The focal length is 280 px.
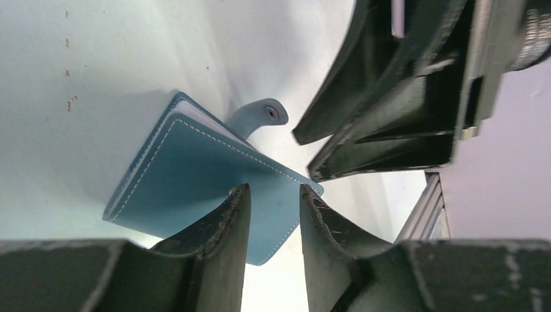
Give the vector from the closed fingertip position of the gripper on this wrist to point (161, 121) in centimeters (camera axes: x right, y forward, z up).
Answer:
(-6.8, 1.9, 3.9)

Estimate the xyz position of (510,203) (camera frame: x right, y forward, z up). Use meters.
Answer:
(0.437, 0.517, -0.087)

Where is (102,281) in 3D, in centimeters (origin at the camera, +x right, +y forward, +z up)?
(-1.9, 3.1, -1.4)

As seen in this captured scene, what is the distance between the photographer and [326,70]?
303 millimetres

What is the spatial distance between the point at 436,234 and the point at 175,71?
54.9cm

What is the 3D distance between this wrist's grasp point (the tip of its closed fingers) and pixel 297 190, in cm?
3.2

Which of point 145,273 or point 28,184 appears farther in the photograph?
point 28,184

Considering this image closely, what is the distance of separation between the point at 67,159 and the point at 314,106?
0.142 meters

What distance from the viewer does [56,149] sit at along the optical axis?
13.1 cm

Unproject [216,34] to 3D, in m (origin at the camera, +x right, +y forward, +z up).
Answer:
(-0.044, 0.202, 0.089)

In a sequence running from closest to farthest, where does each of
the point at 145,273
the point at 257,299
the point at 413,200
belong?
the point at 145,273 < the point at 257,299 < the point at 413,200

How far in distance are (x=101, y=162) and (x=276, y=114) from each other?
101 millimetres

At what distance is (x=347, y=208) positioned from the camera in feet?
1.037

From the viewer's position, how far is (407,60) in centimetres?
12.6

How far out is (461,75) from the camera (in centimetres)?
12.4

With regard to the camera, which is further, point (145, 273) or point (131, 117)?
point (131, 117)

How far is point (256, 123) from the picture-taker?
0.187m

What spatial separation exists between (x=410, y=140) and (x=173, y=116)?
0.130 metres

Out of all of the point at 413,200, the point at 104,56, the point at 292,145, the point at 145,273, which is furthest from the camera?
the point at 413,200

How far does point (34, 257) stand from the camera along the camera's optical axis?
0.032m

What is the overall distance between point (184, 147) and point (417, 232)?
449 millimetres

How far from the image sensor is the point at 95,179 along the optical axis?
0.141 m

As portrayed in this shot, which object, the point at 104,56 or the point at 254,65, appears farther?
the point at 254,65

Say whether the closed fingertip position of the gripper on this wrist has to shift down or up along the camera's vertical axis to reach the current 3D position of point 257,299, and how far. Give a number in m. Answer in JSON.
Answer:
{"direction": "down", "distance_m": 0.091}

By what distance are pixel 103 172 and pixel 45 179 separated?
2.4 centimetres

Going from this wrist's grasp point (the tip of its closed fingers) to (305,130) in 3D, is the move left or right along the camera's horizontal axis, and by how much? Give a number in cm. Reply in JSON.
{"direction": "right", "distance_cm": 2.1}

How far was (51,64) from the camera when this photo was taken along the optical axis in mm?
132
